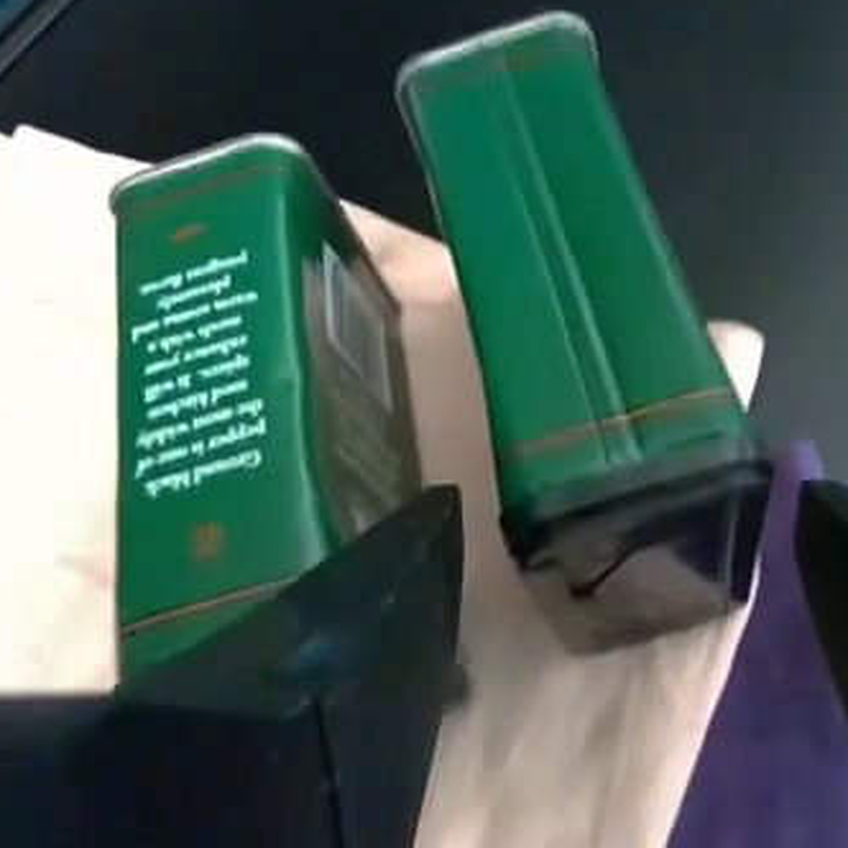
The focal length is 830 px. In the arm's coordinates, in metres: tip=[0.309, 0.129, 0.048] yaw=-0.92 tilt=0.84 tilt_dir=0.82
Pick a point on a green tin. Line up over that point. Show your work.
Green tin: pixel (627, 450)
Where the gripper would land: (625, 531)
Error right in the picture ≈ 0.002 m
Error up in the picture ≈ 0.004 m
Picture right, in the arm's axes = (cos(yaw), sin(yaw)) = (cos(-0.92), sin(-0.92)) = (0.606, -0.796)
Picture up, in the arm's axes = (-sin(yaw), cos(yaw)) = (0.796, 0.606)
Move = error right × picture right + error up × picture up = 0.002 × (0.606, -0.796) + 0.004 × (0.796, 0.606) = (0.004, 0.001) m
Target = tip + move = (0.309, 0.129) + (0.004, 0.001) = (0.313, 0.130) m
Length of the move = √(0.004² + 0.001²) = 0.004 m
Lined up before the move (within 0.02 m)? 0.004 < 0.02, so yes
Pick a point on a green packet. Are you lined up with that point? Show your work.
Green packet: pixel (269, 455)
Where the gripper would land: (625, 531)
Error right in the picture ≈ -0.045 m
Error up in the picture ≈ 0.008 m
Picture right, in the arm's axes = (cos(yaw), sin(yaw)) = (cos(-0.92), sin(-0.92)) = (0.606, -0.796)
Picture up, in the arm's axes = (-sin(yaw), cos(yaw)) = (0.796, 0.606)
Move = error right × picture right + error up × picture up = -0.045 × (0.606, -0.796) + 0.008 × (0.796, 0.606) = (-0.021, 0.041) m
Target = tip + move = (0.309, 0.129) + (-0.021, 0.041) = (0.288, 0.170) m
Length of the move = √((-0.021)² + 0.041²) = 0.046 m
Lined up (within 0.02 m)? 0.046 ≥ 0.02, so no
